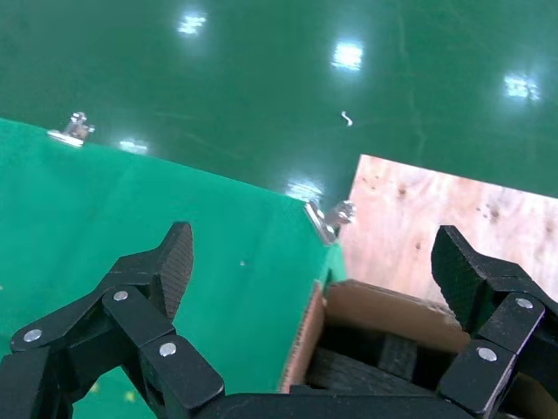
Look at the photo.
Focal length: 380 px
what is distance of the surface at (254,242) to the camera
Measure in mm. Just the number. 570
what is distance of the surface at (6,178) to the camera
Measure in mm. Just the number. 682
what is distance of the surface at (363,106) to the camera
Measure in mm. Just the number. 634
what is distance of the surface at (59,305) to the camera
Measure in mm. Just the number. 579
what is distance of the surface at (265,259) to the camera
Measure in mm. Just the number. 558
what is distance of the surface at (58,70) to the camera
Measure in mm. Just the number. 756
